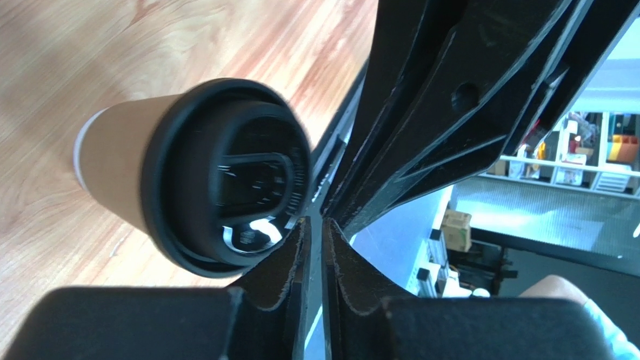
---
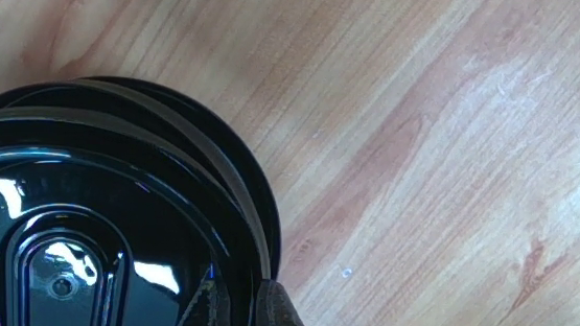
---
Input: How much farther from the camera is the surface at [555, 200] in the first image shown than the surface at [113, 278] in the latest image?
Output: 3.778 m.
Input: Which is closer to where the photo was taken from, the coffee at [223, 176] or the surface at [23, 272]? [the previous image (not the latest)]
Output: The coffee at [223, 176].
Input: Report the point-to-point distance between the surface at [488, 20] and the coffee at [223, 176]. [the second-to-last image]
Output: 0.100 m.
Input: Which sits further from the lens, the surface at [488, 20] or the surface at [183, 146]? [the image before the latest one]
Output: The surface at [183, 146].
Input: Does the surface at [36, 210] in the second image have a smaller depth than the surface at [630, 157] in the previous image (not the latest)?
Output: Yes.
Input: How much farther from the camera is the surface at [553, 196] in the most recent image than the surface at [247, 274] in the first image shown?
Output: 0.129 m.
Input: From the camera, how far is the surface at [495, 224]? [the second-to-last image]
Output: 4.104 m.
